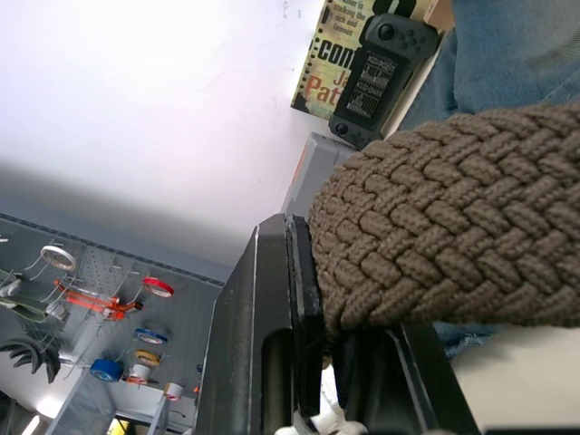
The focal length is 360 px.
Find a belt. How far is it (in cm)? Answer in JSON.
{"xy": [453, 227], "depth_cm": 5.8}
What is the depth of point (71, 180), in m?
0.93
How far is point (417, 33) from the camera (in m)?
0.51
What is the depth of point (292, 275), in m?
0.07
